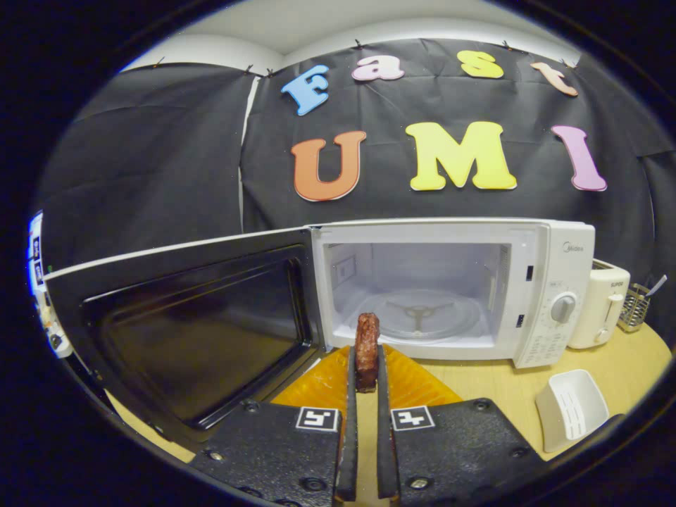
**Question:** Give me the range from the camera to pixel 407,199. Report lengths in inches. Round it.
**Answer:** 28 inches

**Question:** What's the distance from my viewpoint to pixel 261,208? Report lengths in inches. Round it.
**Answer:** 36 inches

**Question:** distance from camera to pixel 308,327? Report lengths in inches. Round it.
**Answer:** 12 inches

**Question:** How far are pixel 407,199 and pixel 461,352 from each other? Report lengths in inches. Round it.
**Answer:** 22 inches

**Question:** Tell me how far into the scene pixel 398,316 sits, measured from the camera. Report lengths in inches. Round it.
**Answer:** 16 inches

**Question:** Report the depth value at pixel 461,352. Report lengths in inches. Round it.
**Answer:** 11 inches

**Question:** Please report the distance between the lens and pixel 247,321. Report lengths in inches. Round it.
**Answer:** 9 inches

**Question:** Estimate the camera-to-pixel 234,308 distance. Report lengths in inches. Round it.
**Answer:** 8 inches

